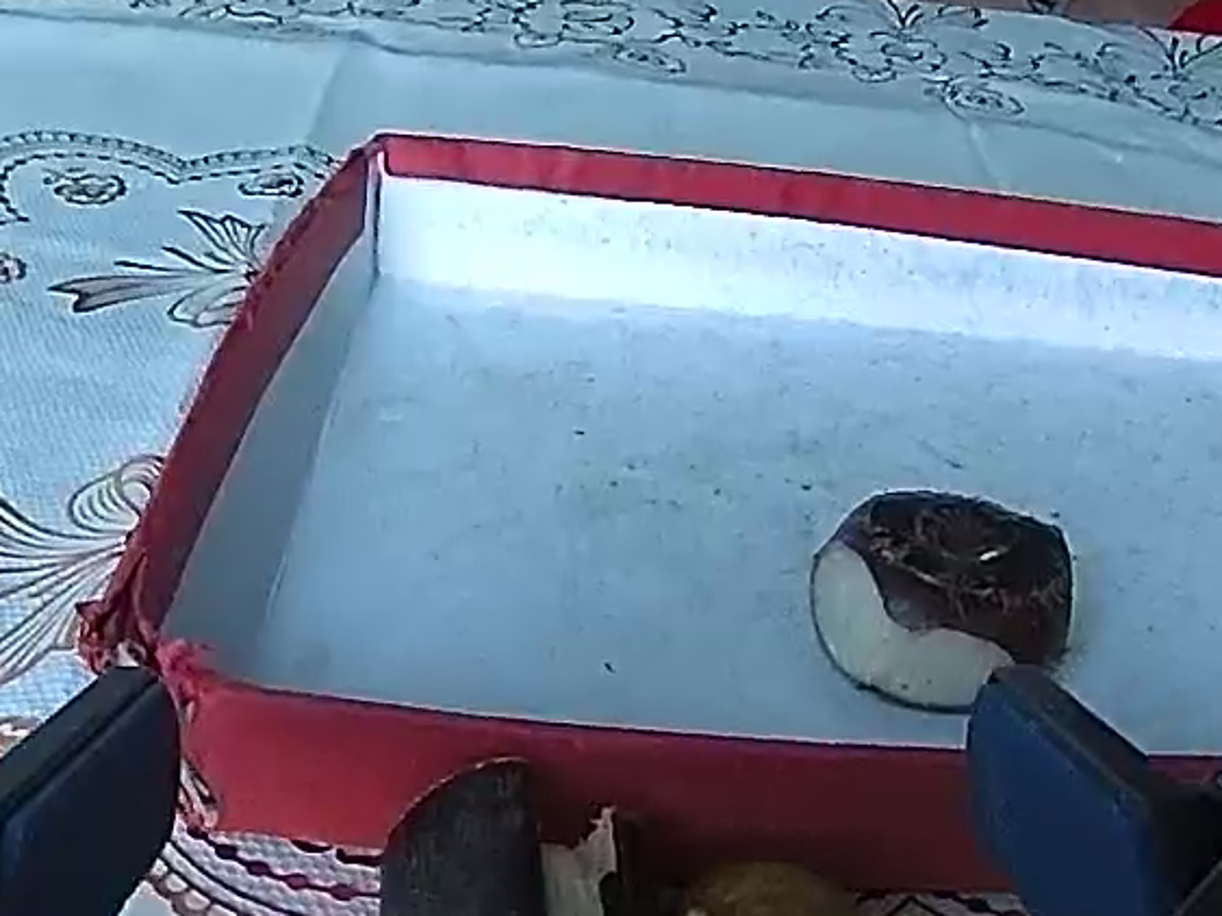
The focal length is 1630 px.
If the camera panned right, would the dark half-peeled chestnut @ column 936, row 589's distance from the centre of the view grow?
No
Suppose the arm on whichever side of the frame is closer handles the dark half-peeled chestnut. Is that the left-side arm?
No
